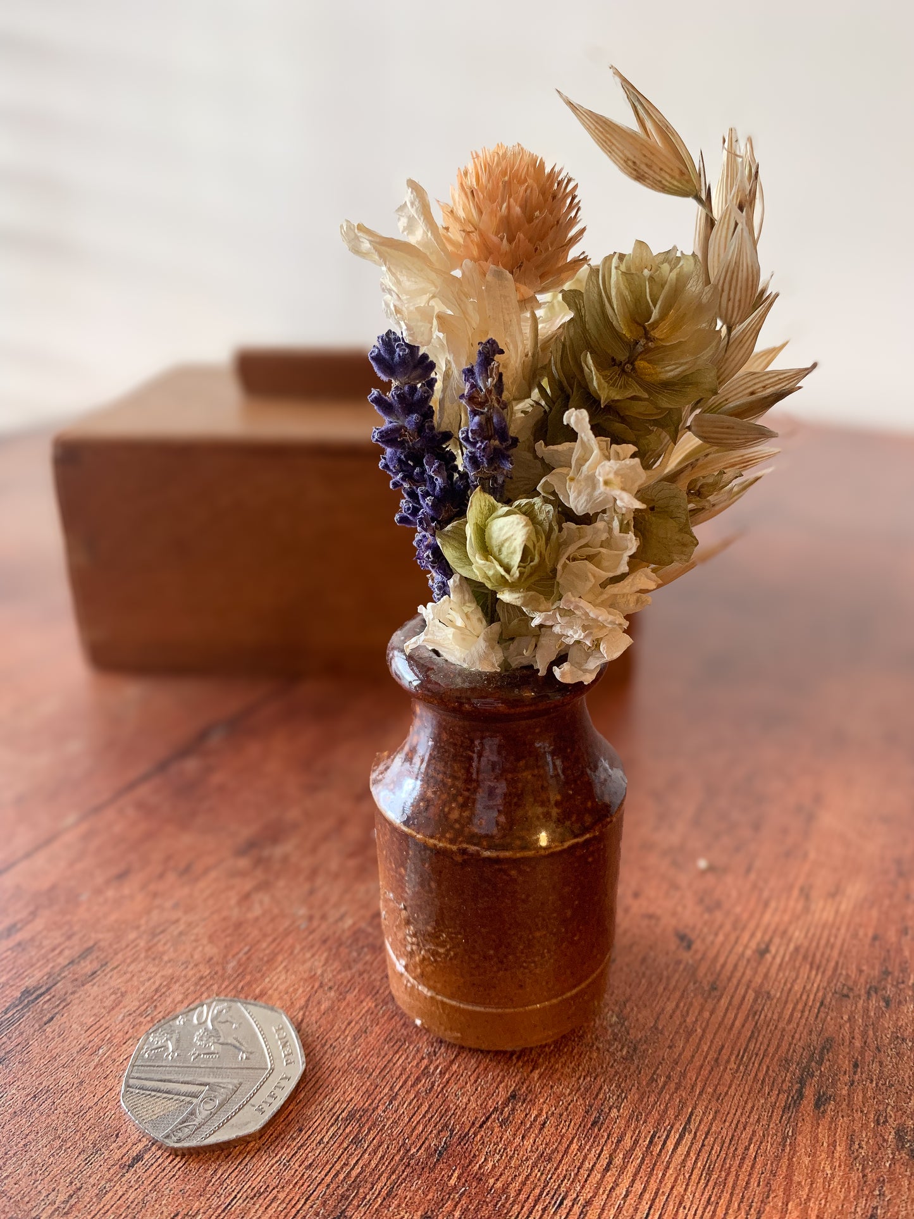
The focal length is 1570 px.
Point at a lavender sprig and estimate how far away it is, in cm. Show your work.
Pixel: (417, 452)
Edge pixels: (393, 331), (444, 594)
Span in pixels = √((444 - 393)² + (594 - 331)²) = 268 px
Real span ≈ 3.7 cm
Distance = focal length · real span / span in pixels = 1570 · 3.7 / 268 = 21.7 cm
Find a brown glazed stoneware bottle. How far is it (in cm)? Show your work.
Pixel: (496, 852)
Edge pixels: (485, 673), (507, 1046)
Span in pixels = √((507 - 485)² + (1046 - 673)²) = 374 px
Real span ≈ 5.7 cm
Distance = focal length · real span / span in pixels = 1570 · 5.7 / 374 = 23.9 cm
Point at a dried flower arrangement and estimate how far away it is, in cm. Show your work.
Pixel: (567, 396)
Edge pixels: (513, 665), (630, 84)
Span in pixels = √((630 - 513)² + (665 - 84)²) = 593 px
Real span ≈ 8.2 cm
Distance = focal length · real span / span in pixels = 1570 · 8.2 / 593 = 21.7 cm
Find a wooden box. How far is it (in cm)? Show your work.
Pixel: (236, 522)
Edge pixels: (61, 507), (412, 536)
Span in pixels = √((412 - 61)² + (536 - 507)²) = 352 px
Real span ≈ 8.8 cm
Distance = focal length · real span / span in pixels = 1570 · 8.8 / 352 = 39.3 cm
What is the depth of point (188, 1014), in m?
0.255
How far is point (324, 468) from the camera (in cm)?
38.3
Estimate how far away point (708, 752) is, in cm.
35.2
